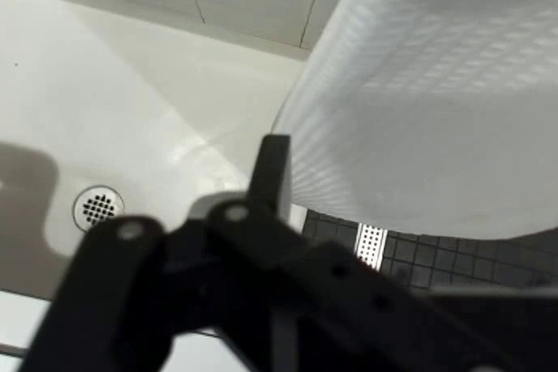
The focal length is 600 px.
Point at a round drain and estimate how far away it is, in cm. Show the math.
Pixel: (96, 205)
Edge pixels: (73, 215), (118, 195)
Size in pixels = sqrt((118 - 73)^2 + (215 - 195)^2) = 49 px
Physical size: about 12.2 cm
Depth = focal length * physical size / size in pixels = 600 * 12.2 / 49 = 149.4 cm
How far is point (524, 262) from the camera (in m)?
1.607
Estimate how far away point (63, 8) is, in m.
1.595
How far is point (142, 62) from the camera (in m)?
1.607
